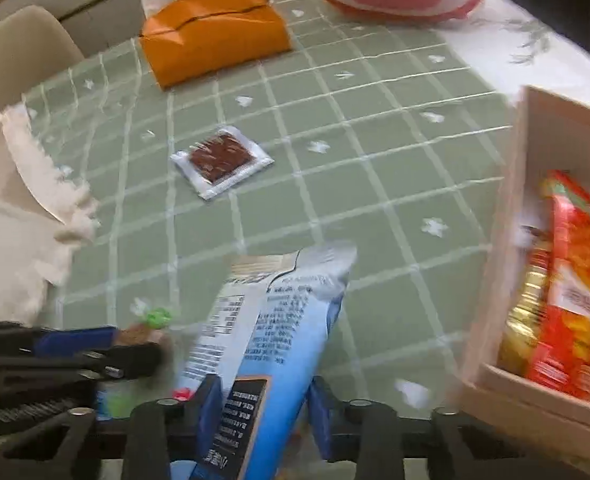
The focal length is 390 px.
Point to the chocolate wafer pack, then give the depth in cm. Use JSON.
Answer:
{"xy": [223, 159], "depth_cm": 32.2}

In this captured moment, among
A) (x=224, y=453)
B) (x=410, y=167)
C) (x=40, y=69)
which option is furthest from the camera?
(x=40, y=69)

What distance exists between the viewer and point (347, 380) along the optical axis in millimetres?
203

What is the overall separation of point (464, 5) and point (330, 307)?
16.68 inches

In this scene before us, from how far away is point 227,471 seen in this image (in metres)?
0.109

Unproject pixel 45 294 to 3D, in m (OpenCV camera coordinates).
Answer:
(-0.196, 0.038, 0.266)

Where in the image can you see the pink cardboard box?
[518, 250]

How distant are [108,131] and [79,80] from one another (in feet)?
0.555

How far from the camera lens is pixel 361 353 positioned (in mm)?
211

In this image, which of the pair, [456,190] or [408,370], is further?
[456,190]

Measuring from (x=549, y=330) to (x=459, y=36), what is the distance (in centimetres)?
35.9

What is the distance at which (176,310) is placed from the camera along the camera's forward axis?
0.248m

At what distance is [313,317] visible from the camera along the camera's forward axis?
13.3 centimetres

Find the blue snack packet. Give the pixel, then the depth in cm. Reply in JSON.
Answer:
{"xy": [273, 335], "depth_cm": 13.5}

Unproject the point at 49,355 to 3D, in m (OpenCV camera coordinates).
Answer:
(-0.141, 0.063, 0.190)

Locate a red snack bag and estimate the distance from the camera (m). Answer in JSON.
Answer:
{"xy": [577, 282], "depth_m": 0.172}

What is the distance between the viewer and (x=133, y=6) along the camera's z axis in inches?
40.23

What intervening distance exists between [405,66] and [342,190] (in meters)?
0.177

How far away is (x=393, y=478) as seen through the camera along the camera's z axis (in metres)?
0.059

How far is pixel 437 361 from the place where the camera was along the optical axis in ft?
0.654

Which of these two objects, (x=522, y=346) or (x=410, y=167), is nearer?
(x=522, y=346)
